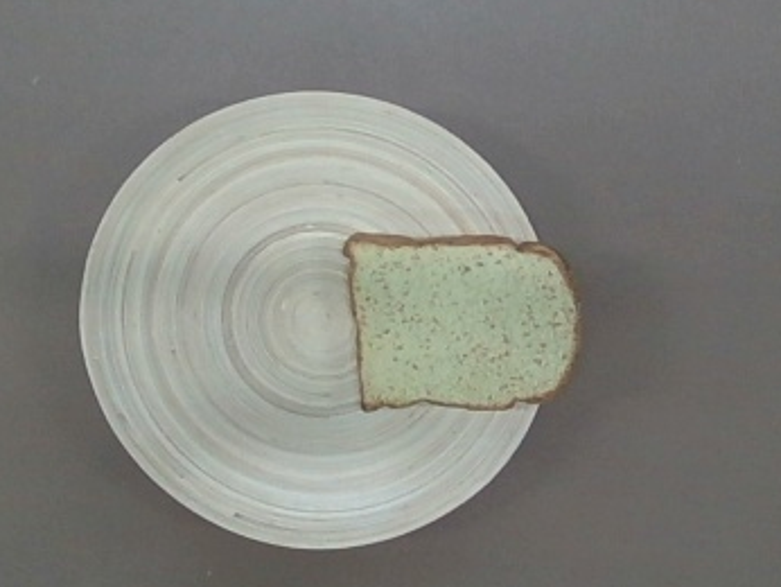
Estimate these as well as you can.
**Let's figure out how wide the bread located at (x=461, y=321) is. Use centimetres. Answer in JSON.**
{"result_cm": 14.0}

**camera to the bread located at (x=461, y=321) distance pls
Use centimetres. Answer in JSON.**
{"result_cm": 54.2}

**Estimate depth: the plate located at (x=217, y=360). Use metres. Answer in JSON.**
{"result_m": 0.583}

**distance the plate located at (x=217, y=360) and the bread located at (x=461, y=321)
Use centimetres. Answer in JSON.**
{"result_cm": 16.5}

